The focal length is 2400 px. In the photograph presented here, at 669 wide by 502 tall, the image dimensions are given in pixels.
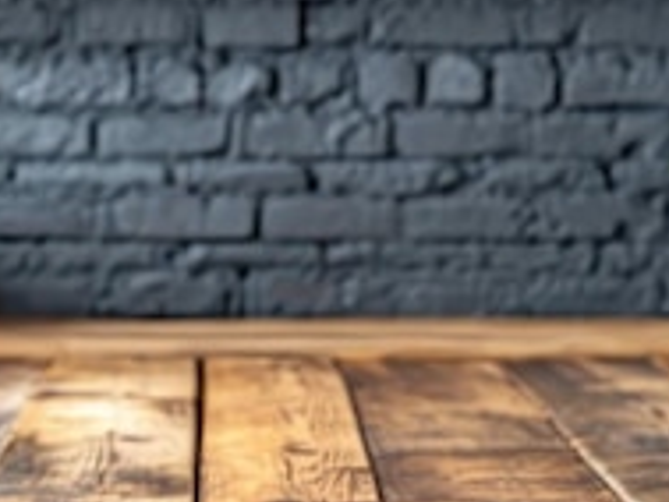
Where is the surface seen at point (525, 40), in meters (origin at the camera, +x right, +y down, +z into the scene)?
(0.29, -0.32, 3.71)

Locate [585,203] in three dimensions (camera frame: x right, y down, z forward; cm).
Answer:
(39, -7, 373)

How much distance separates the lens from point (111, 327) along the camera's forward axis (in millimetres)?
3541

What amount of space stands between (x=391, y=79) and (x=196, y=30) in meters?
0.31

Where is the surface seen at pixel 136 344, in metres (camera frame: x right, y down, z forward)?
(-0.27, 0.13, 3.29)

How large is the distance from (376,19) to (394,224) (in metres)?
0.32

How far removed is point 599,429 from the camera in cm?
225

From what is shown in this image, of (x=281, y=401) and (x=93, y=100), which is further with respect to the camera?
(x=93, y=100)

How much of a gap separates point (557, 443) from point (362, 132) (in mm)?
1606

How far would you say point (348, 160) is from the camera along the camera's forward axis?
3.72m

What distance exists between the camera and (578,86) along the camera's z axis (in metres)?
3.72

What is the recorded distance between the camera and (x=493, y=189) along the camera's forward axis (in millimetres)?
3733

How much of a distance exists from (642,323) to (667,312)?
159 mm

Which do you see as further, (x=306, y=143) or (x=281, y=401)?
(x=306, y=143)

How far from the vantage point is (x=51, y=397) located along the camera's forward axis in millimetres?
2511

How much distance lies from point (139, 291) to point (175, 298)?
2.2 inches

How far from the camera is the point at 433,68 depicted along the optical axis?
3713 mm

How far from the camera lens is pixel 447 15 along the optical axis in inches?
146

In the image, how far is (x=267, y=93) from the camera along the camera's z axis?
3713mm

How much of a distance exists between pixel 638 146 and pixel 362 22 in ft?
1.54
